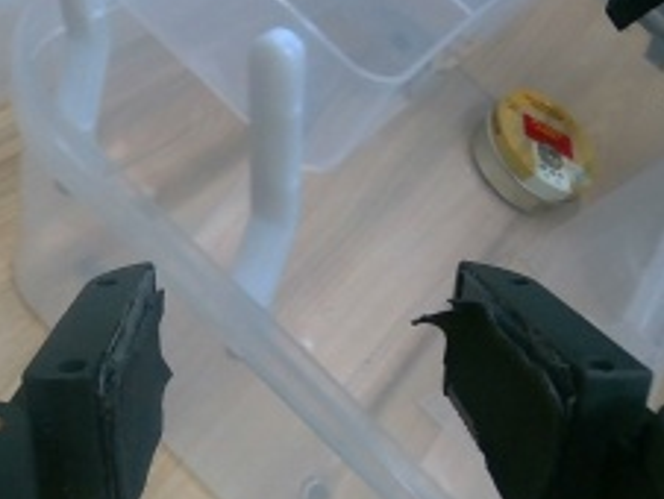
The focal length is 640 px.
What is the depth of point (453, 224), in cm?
33.4
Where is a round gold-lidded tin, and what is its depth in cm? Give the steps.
Position in the image: (533, 154)
Endpoints: (493, 112), (576, 195)
Span in the image = √((576 - 493)² + (195 - 112)²) = 117 px
Real span ≈ 6.3 cm
Distance = focal length × real span / span in the image = 640 × 6.3 / 117 = 34.5 cm
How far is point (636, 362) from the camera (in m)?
0.079
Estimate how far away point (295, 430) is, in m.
0.170
